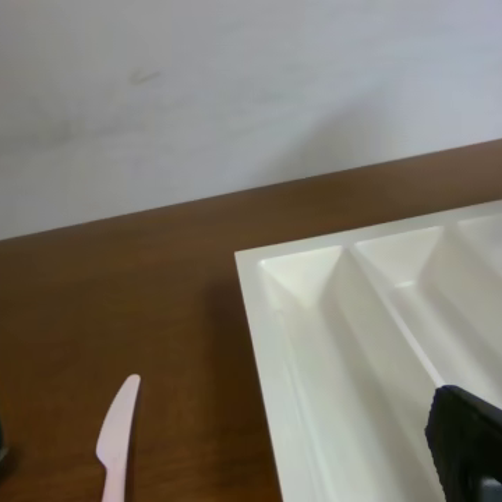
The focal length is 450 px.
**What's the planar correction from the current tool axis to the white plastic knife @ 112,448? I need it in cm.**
left: 6.9 cm, down: 17.6 cm

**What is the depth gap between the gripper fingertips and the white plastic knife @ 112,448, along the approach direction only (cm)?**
approximately 14.0 cm

